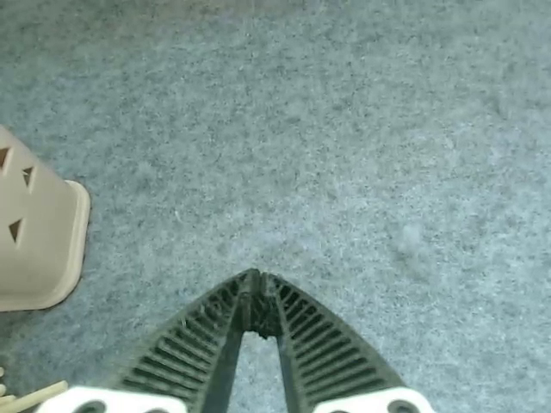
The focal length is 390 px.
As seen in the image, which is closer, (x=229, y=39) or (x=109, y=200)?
(x=109, y=200)

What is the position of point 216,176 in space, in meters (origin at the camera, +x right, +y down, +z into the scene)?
(-0.039, -0.017, 0.220)

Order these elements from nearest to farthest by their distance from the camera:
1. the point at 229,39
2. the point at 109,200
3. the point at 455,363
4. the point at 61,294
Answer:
1. the point at 455,363
2. the point at 61,294
3. the point at 109,200
4. the point at 229,39

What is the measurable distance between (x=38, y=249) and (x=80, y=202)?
4.3 centimetres

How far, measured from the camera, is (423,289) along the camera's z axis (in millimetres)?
184

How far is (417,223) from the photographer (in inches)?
7.85

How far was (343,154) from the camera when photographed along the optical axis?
221 mm

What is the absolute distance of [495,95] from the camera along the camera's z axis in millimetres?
231

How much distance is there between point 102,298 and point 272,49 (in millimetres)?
185

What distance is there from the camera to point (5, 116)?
0.253 metres

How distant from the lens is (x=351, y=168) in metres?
0.217

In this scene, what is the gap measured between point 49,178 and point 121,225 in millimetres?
42

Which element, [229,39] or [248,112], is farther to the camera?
[229,39]

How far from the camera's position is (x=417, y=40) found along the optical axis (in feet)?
0.832

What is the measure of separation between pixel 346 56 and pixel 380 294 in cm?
15.5

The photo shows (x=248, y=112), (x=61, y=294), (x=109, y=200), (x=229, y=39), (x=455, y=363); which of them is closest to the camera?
(x=455, y=363)

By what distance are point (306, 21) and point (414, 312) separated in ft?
0.667

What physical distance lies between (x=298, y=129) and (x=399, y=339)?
5.00 inches

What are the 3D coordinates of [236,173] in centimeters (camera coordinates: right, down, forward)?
(-2.8, -1.9, 22.0)

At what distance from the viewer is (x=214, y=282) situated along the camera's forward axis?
19.4 centimetres

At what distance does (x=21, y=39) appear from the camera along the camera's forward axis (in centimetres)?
28.4

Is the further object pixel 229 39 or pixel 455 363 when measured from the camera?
pixel 229 39

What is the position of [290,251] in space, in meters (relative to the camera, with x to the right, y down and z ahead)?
(0.003, 0.023, 0.198)
